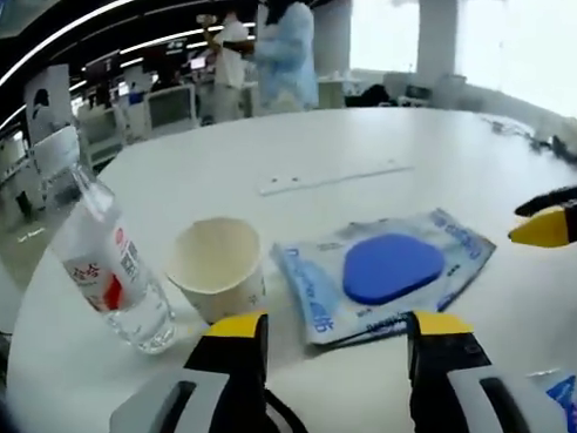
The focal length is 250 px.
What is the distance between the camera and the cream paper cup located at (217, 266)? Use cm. Its depth is about 17.7 cm.
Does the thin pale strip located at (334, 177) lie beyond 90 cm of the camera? nope
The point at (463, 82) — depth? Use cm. Its depth is about 138.9 cm.
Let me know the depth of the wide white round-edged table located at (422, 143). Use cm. Its depth is about 54.8 cm.
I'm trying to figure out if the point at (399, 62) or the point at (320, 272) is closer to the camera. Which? That's the point at (320, 272).
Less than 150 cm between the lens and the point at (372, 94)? nope
